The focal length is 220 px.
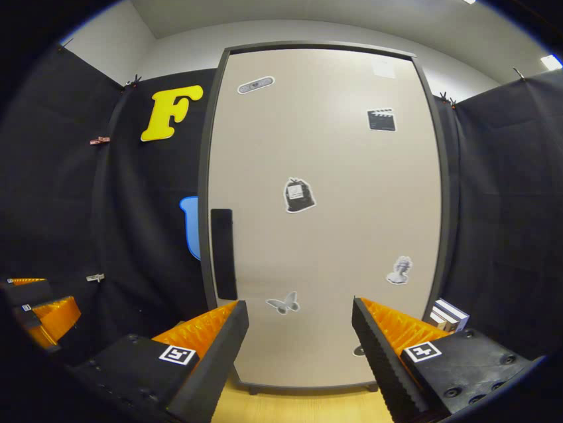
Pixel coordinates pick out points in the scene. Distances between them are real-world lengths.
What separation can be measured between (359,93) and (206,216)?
336 millimetres

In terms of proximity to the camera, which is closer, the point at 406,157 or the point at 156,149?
the point at 406,157

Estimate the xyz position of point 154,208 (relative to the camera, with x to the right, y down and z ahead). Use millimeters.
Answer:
(-528, -10, 764)

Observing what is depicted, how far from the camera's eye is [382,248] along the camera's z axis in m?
0.29

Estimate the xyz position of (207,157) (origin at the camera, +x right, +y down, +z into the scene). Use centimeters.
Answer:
(-11.7, -9.3, 30.6)

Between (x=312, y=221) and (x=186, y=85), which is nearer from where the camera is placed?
(x=312, y=221)

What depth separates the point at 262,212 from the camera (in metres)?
0.31

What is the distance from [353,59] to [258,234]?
39.5 centimetres

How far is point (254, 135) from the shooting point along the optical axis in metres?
0.30

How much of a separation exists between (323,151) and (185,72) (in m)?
1.02

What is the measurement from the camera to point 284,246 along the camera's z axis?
0.31 meters

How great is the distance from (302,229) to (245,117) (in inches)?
8.53

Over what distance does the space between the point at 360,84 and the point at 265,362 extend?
62.3 centimetres

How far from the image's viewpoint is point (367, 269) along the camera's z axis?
0.979ft

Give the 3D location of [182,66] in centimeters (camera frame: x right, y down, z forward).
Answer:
(-54.9, -86.1, 77.4)

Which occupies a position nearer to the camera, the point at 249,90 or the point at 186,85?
the point at 249,90

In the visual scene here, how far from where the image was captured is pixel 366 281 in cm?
29.9

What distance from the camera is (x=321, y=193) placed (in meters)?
0.30

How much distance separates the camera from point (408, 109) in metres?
0.28

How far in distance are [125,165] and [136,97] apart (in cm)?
41.0

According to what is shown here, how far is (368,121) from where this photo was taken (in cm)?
28.7
